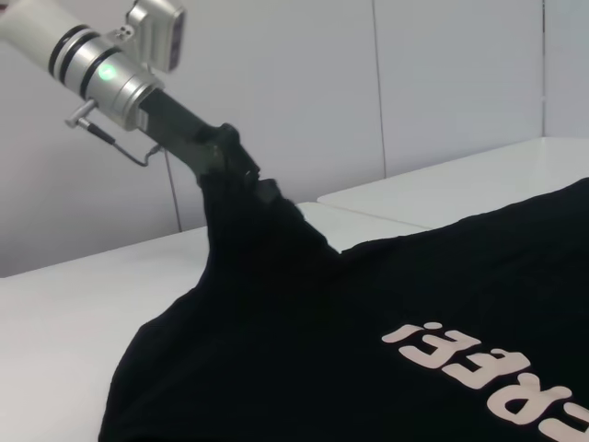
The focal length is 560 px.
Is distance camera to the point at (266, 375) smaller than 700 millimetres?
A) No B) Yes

B)

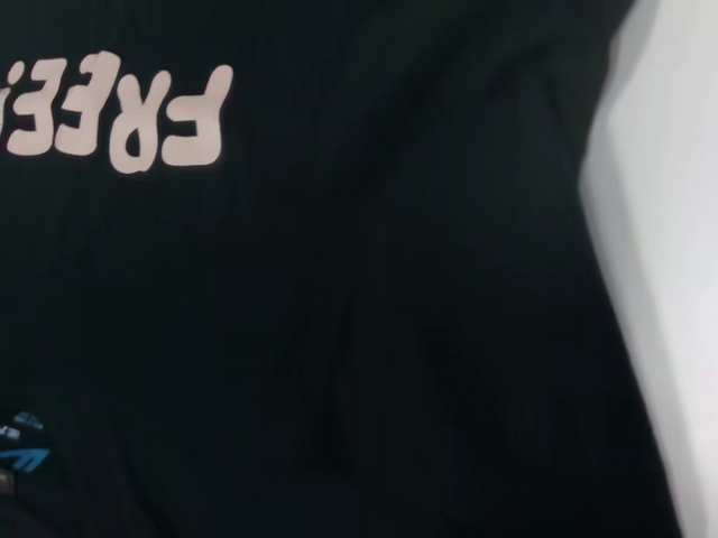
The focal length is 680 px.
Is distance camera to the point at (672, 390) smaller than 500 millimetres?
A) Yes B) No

A)

